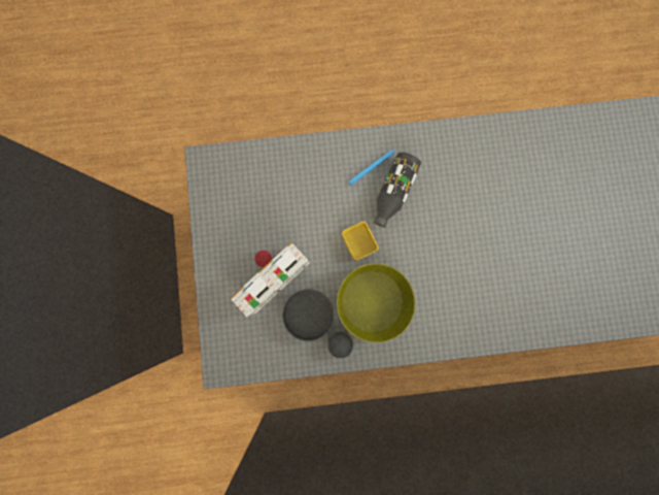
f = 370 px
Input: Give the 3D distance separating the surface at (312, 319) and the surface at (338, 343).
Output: ~89 millimeters
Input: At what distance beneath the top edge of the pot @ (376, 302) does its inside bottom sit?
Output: ~69 millimeters
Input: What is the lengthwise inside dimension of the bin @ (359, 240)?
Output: ~70 millimeters
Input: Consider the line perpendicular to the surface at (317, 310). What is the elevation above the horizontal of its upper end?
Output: ~90 deg
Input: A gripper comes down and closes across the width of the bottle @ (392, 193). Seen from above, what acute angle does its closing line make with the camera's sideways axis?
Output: ~21 deg
